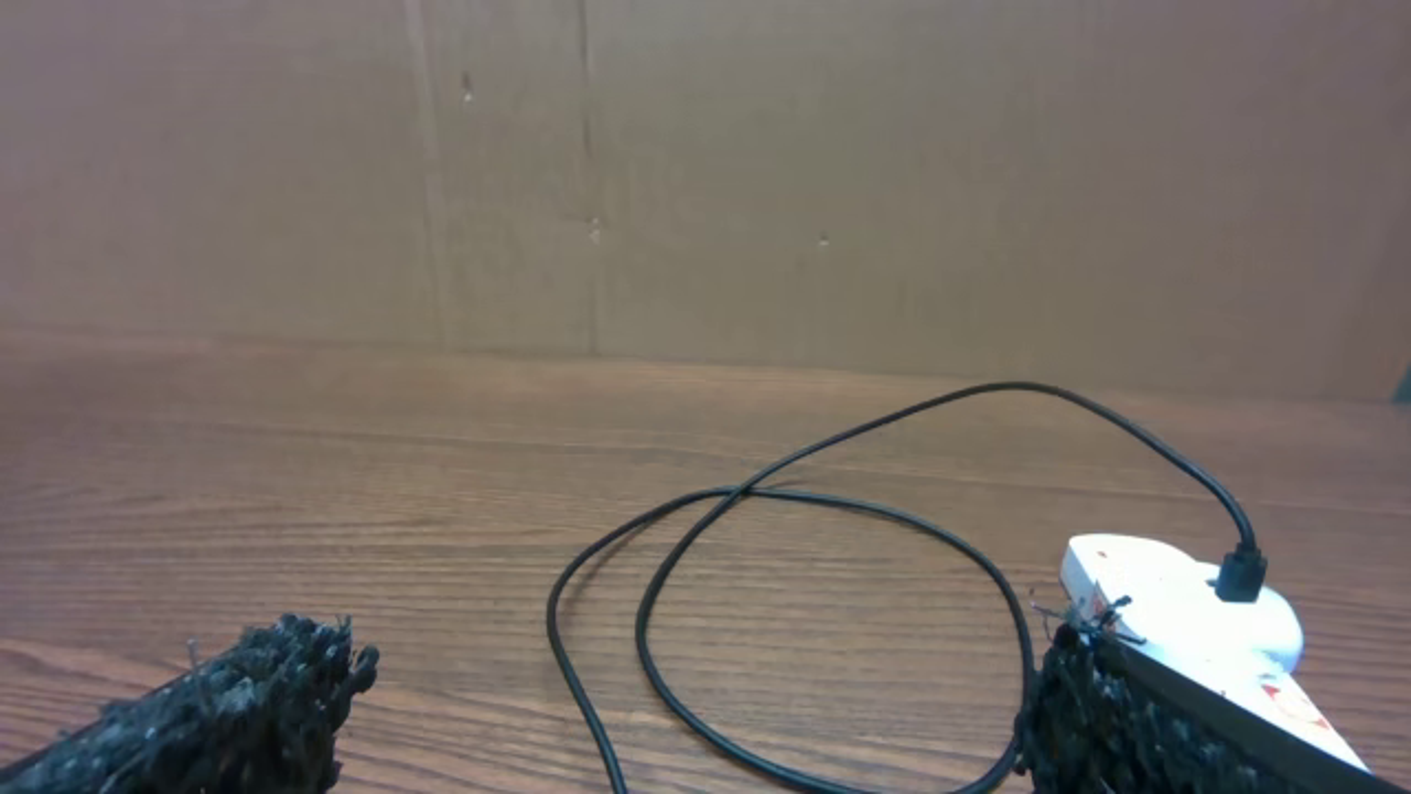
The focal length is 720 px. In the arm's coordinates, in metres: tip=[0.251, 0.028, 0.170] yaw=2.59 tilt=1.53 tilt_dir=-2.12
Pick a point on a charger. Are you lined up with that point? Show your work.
Charger: at (741, 495)
Spot straight below the gripper: below the picture
Offset right in the picture ≈ 0.026 m
Offset up in the picture ≈ 0.309 m
Picture right, in the arm's axes = (cos(yaw), sin(yaw)) = (cos(2.59), sin(2.59)) = (-0.852, 0.524)
Picture up, in the arm's axes = (-sin(yaw), cos(yaw)) = (-0.524, -0.852)
Move = offset right * picture right + offset up * picture up = 0.026 * (-0.852, 0.524) + 0.309 * (-0.524, -0.852) = (-0.184, -0.250) m
Target = tip + move = (0.251, 0.028) + (-0.184, -0.250) = (0.067, -0.222) m
Distance to move = sqrt((-0.184)^2 + (-0.250)^2) = 0.310 m
Lined up (within 0.02 m)? 0.310 >= 0.02, so no
